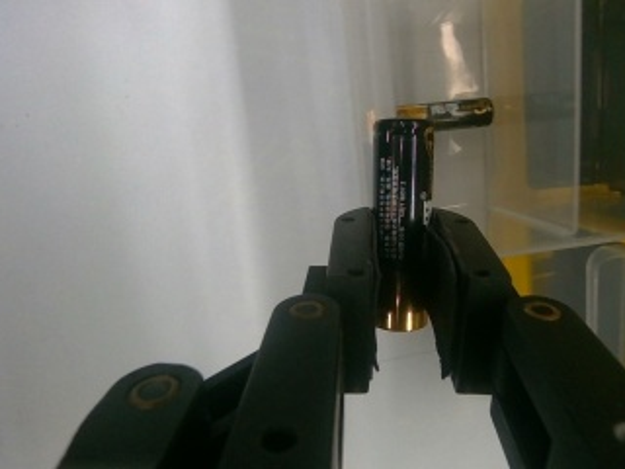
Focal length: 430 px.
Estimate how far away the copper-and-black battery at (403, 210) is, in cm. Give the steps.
Real span ≈ 5.1 cm
Endpoints: (403, 120), (403, 329)
Span in pixels = 329 − 120 = 209 px
Depth = focal length × real span ÷ span in pixels = 430 × 5.1 ÷ 209 = 10.5 cm
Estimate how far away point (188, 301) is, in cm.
24.0
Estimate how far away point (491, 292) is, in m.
0.078
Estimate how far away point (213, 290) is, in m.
0.241
